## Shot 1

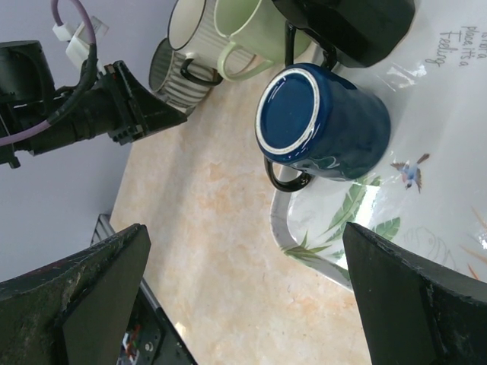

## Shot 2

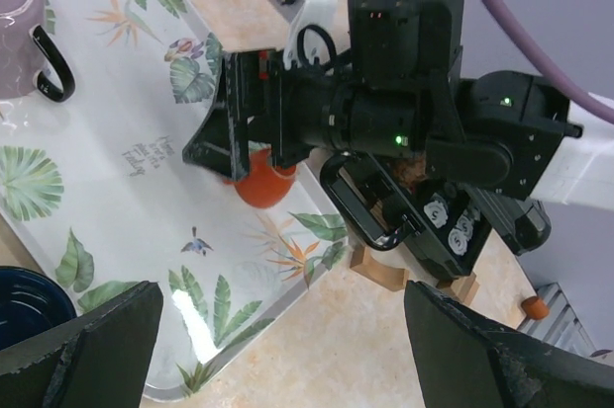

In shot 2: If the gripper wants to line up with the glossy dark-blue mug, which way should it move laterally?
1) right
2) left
2
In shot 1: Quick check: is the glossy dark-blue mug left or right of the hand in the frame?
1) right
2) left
1
